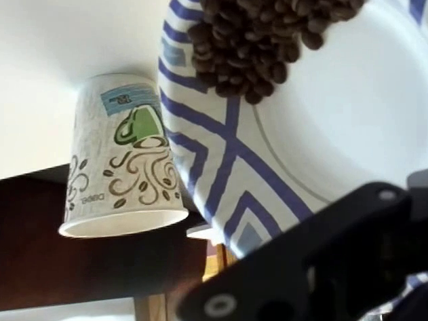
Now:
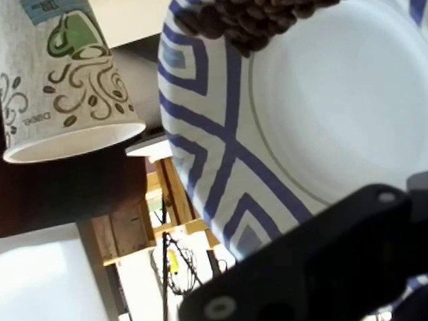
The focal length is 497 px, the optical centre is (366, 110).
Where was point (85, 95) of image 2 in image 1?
[137, 180]
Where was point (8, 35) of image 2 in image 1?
[85, 122]
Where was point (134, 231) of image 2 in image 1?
hidden
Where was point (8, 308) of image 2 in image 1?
out of view
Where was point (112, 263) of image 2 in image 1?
out of view
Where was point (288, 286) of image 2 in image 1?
on the gripper
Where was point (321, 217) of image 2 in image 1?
on the gripper
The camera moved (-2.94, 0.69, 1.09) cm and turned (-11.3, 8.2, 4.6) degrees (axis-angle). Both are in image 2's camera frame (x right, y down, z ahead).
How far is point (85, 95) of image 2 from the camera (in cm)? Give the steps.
In image 1: (137, 180)
Lens distortion: small
Without the rotation = (137, 180) rotated by (11.3, -8.2, -4.6) degrees = (51, 105)
Disparity in x = 51 - 85 = -34 px
Pixels from centre = 51 - 366 = -315 px
Depth = (focal length · move right - pixels from centre · move ahead) / disparity = (497 · (-2.94) - (-315) · 1.09) / (-34) = (-1461.18 - (-343.35)) / (-34) = -1117.83 / (-34) = 32.9 cm
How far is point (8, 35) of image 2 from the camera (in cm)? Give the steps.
In image 1: (85, 122)
Lens distortion: small
Without the rotation = (85, 122) rotated by (11.3, -8.2, -4.6) degrees = (-24, 48)
Disparity in x = -24 - 8 = -32 px
Pixels from centre = -24 - 366 = -390 px
Depth = (focal length · move right - pixels from centre · move ahead) / disparity = (497 · (-2.94) - (-390) · 1.09) / (-32) = (-1461.18 - (-425.1)) / (-32) = -1036.08 / (-32) = 32.4 cm
